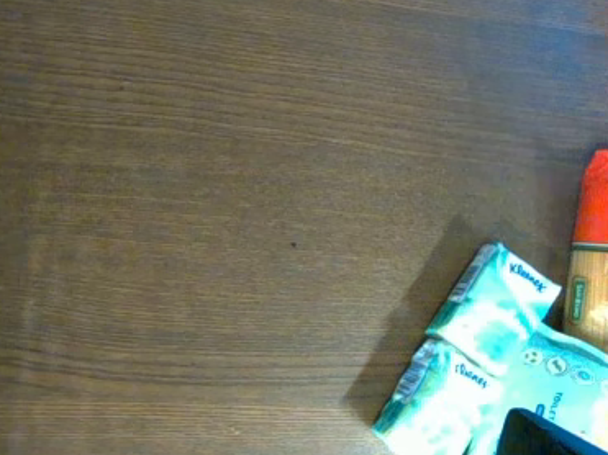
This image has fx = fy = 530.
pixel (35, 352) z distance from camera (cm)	30.8
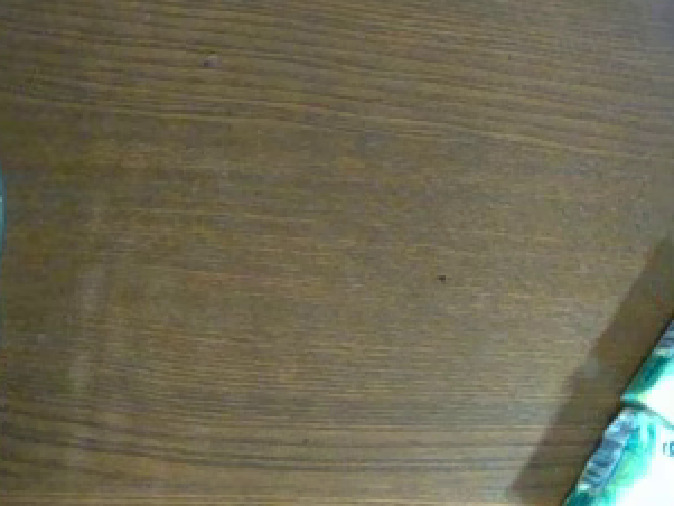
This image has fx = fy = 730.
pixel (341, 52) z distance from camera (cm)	36.0
